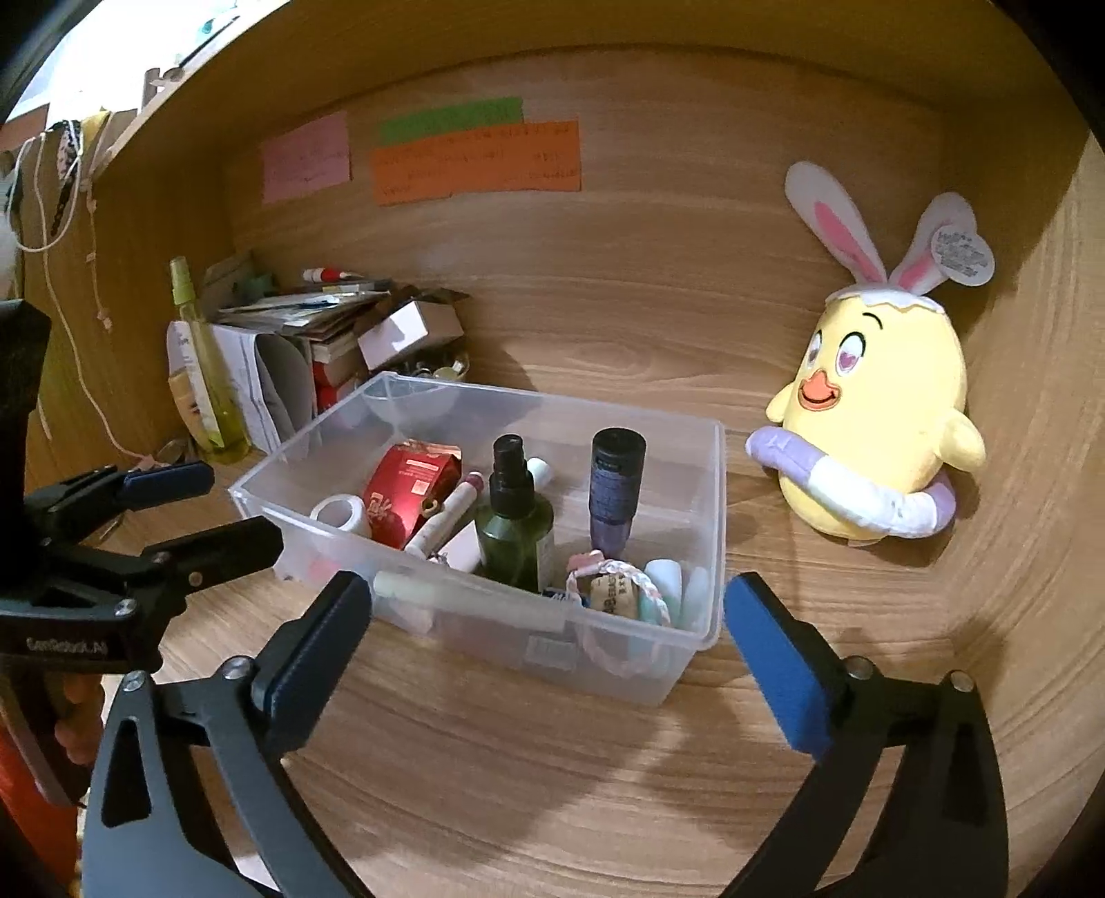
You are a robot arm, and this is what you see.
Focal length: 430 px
If the robot picked up the white box at x=420, y=325, it would carry it to the yellow chick plush by moving it to the right in the frame.
Since the yellow chick plush won't move, the dark purple bottle must go to the right in the image to meet it.
the yellow chick plush is the destination; in depth from the camera, the white box at x=420, y=325 goes closer
toward the white box at x=420, y=325, the camera-relative depth direction for the dark purple bottle: farther
